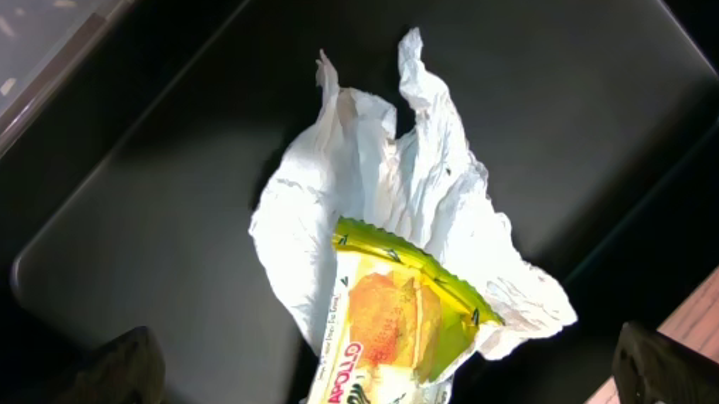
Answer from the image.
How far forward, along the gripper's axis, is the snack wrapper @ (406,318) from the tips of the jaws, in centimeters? Approx. 3.8 centimeters
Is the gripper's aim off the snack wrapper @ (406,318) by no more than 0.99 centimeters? Nope
